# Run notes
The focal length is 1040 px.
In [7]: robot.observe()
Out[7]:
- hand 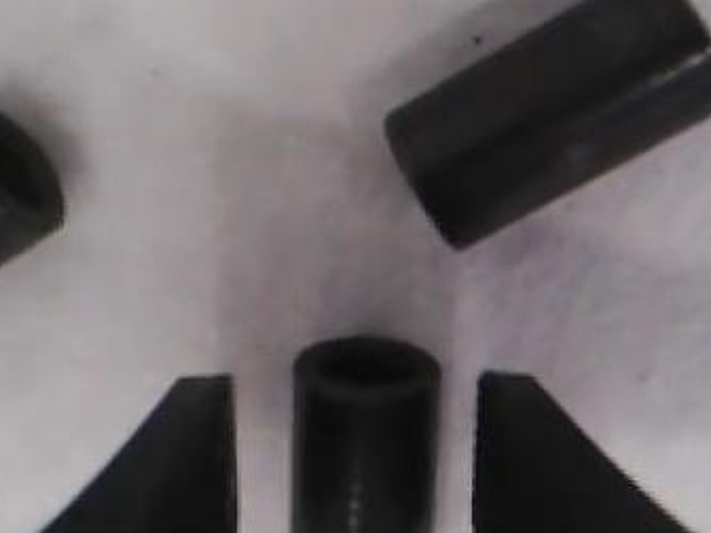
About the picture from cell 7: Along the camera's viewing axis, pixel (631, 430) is fourteen centimetres out.
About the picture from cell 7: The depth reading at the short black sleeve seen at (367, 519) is thirteen centimetres.
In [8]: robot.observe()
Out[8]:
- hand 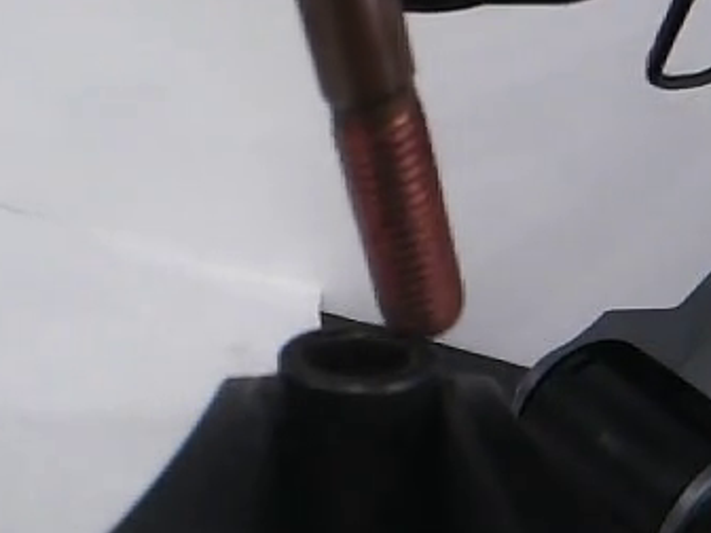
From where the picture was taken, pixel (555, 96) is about seventy-one centimetres away.
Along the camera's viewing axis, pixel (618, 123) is seventy-one centimetres out.
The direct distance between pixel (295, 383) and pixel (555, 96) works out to sixty-three centimetres.
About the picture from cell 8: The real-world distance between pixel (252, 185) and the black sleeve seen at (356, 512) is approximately sixty-four centimetres.
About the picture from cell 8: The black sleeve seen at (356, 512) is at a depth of eleven centimetres.
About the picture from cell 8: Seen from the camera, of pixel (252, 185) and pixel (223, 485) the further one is pixel (252, 185).
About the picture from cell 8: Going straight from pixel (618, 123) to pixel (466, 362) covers twenty-one centimetres.
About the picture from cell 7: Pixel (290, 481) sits fourteen centimetres from the camera.
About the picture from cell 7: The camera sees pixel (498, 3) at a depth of twelve centimetres.
